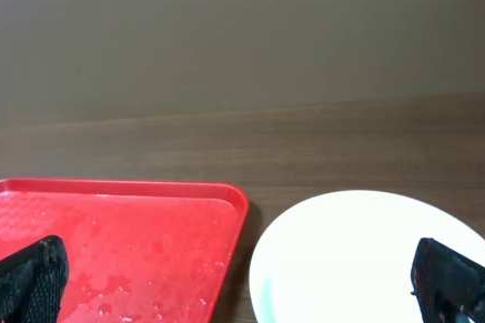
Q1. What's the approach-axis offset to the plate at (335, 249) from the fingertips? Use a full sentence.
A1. The gripper's remaining advance to be level with the plate at (335, 249) is 171 mm.

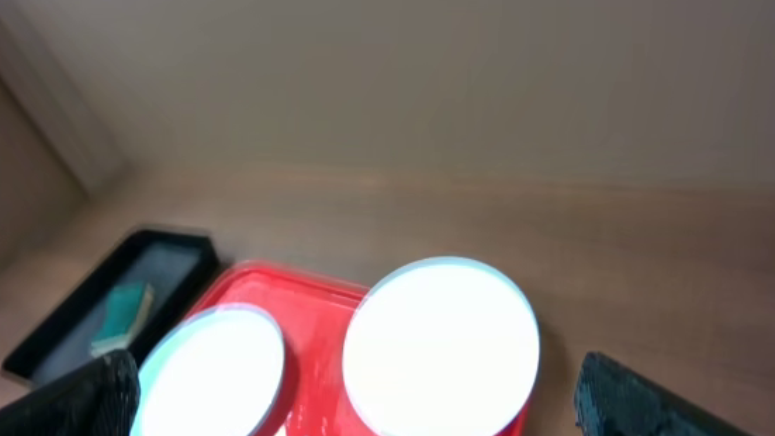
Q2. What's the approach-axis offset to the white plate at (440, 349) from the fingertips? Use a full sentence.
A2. The gripper's remaining advance to be level with the white plate at (440, 349) is 277 mm.

